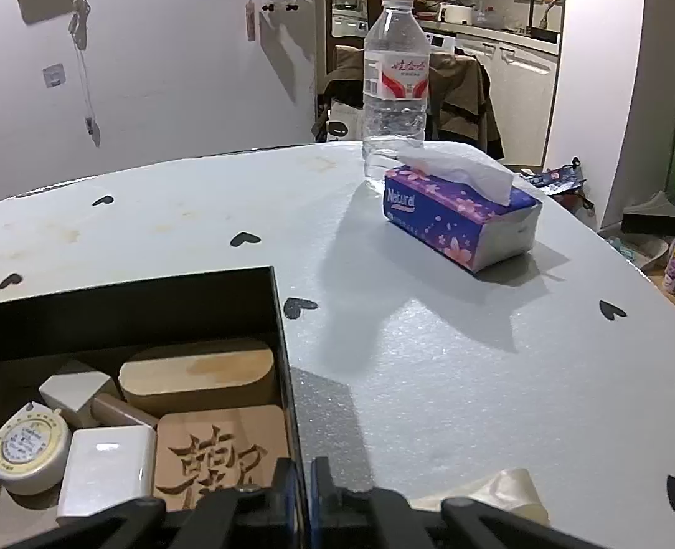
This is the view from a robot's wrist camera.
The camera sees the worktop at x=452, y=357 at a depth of 28.2cm.
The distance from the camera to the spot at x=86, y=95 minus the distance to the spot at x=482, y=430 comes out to 74.3cm.
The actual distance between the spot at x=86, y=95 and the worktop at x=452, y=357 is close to 110.1cm.
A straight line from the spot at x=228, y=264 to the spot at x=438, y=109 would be 94.0cm long.
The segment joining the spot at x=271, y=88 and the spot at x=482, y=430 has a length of 106.5cm.
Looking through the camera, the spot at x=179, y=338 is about 25.1cm away.
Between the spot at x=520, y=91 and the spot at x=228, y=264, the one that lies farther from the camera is the spot at x=520, y=91.
